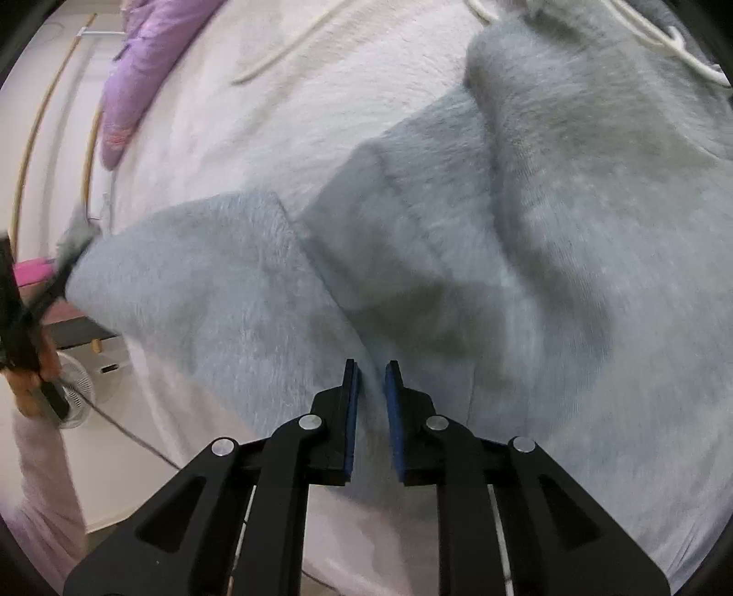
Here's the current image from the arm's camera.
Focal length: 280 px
The image puts pixel x=210, y=453 at a depth of 62mm.
Looking through the camera, pixel x=170, y=198 is about 230mm away.
Going straight from pixel x=210, y=453 to pixel x=277, y=151 covers 156mm.
Measured from the camera, pixel x=277, y=151 is 147mm away.
Seen from the camera, pixel x=201, y=111 lies at a depth of 185mm.
For pixel x=241, y=165 versus pixel x=479, y=451, the deeper object is pixel x=241, y=165.
From pixel x=374, y=394 to pixel x=479, y=451 it is 67mm.
The 3D distance between pixel x=201, y=111 and pixel x=241, y=165 comes to 112mm.
